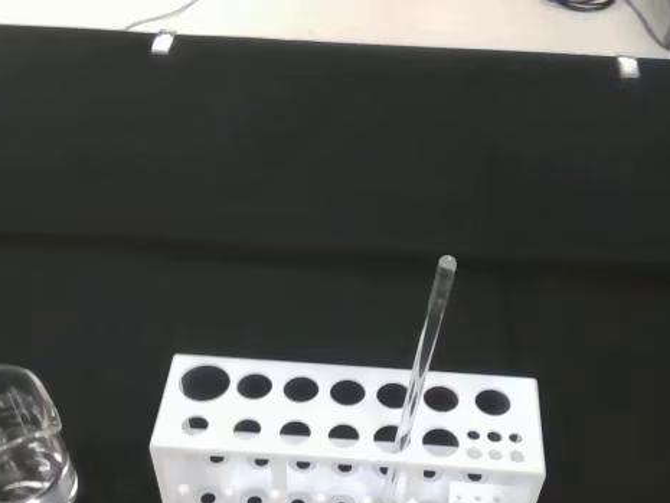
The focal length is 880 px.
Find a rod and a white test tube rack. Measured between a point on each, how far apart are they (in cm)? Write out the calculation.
Rod: pixel (445, 273), depth ≈ 38.6 cm
White test tube rack: pixel (273, 450), depth ≈ 50.6 cm
Offset across the image ≈ 12.7 cm
Depth offset = 50.6 − 38.6 = 12.0 cm
Total distance = √(offset across the image² + depth offset²) = √(12.7² + 12.0²) = 17.5 cm
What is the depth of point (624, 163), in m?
0.85
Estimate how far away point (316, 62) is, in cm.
94.8
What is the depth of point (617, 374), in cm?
67.1
